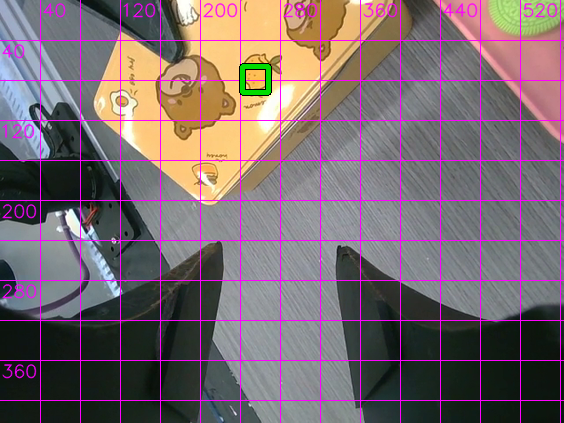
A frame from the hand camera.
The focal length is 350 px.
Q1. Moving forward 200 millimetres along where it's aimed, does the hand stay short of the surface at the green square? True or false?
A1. False

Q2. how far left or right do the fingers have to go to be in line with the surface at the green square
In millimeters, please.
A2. left by 14

